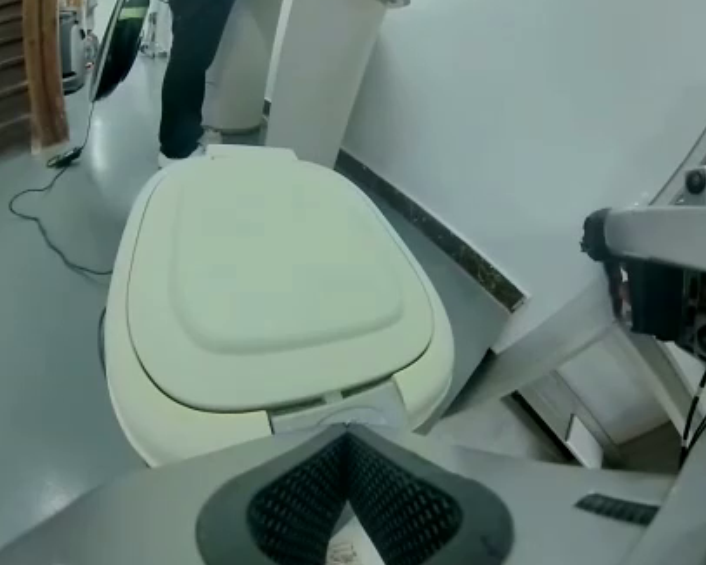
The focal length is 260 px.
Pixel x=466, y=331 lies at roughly 840 millimeters from the camera.
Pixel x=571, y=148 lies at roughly 638 millimeters from the camera.
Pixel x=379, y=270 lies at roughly 183 millimeters from the camera.
